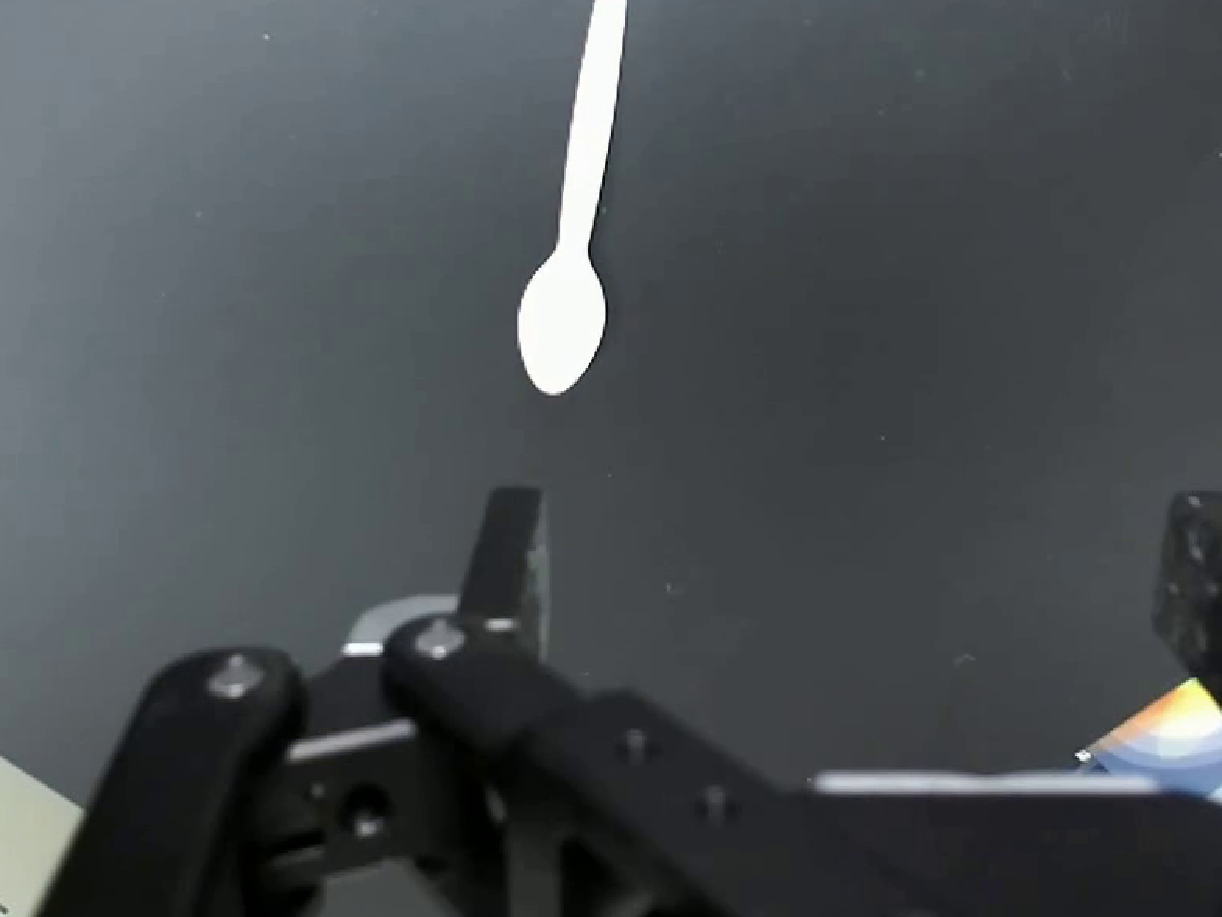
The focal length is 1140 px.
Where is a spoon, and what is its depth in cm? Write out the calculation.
Location: (563, 320)
Endpoints: (544, 392), (621, 71)
Size in the image = sqrt((621 - 544)^2 + (392 - 71)^2) = 330 px
True size: about 12.6 cm
Depth = focal length * true size / size in the image = 1140 * 12.6 / 330 = 43.5 cm
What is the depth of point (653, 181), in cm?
41.8
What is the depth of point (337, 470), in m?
0.466
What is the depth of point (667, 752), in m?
0.091
